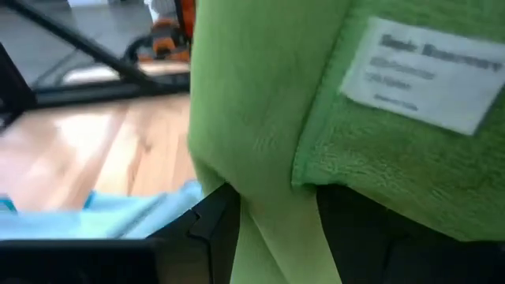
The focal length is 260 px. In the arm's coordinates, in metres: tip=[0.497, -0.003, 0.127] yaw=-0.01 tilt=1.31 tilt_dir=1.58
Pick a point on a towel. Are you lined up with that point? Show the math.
Towel: pixel (276, 213)
Where the gripper would land if lowered straight down: (278, 186)
Gap right in the picture ~ -0.002 m
Gap up in the picture ~ -0.015 m
Picture right, in the arm's axes = (cos(yaw), sin(yaw)) = (cos(-0.01), sin(-0.01)) = (1.000, -0.010)
Picture up, in the arm's axes = (-sin(yaw), cos(yaw)) = (0.010, 1.000)
Move = gap right * picture right + gap up * picture up = -0.002 * (1.000, -0.010) + (-0.015) * (0.010, 1.000) = (-0.002, -0.015) m
Target = tip + move = (0.497, -0.003) + (-0.002, -0.015) = (0.495, -0.018) m
Distance to move = sqrt((-0.002)**2 + (-0.015)**2) = 0.015 m
Lined up (within 0.02 m)? 0.015 < 0.02, so yes
